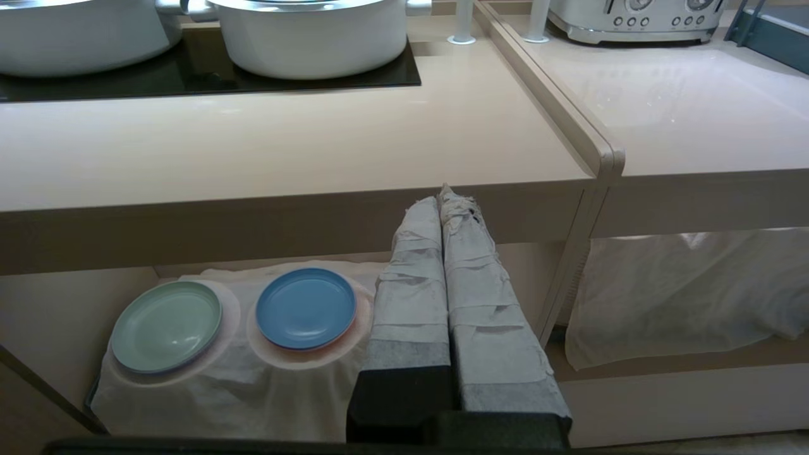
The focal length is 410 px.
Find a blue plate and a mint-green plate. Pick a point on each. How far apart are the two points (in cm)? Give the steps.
Blue plate: pixel (307, 302), depth ~ 81.9 cm
Mint-green plate: pixel (167, 326), depth ~ 77.9 cm
Offset across the image ~ 26.5 cm
Depth offset = 81.9 - 77.9 = 4.0 cm
Total distance = sqrt(offset across the image**2 + depth offset**2) = sqrt(26.5**2 + 4.0**2) = 26.8 cm
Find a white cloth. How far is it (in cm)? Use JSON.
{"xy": [703, 291], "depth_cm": 76.7}
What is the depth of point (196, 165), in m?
0.465
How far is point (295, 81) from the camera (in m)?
0.641
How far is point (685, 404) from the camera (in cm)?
88.9
